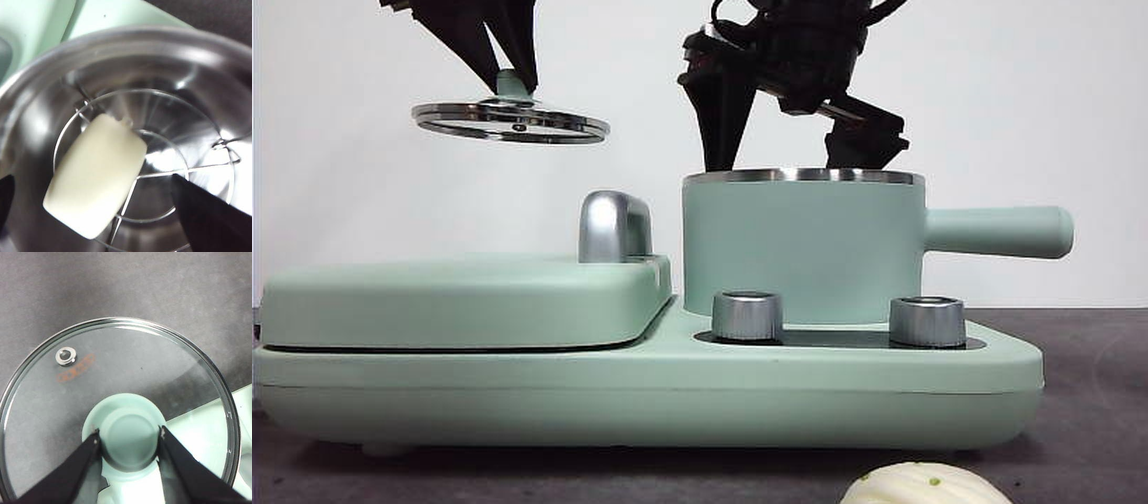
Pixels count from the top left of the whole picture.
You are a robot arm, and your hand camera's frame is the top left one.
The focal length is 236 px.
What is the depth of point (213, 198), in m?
0.09
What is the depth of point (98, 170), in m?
0.11
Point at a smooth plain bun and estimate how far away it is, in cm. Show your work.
Location: (95, 173)
Edges: (64, 223), (129, 126)
Size in pixels = √((129 - 64)² + (223 - 126)²) = 117 px
Physical size ≈ 6.0 cm
Depth = focal length × physical size / size in pixels = 236 × 6.0 / 117 = 12.1 cm
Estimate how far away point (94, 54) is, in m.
0.10
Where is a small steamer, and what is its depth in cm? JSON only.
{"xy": [140, 44], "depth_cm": 10.1}
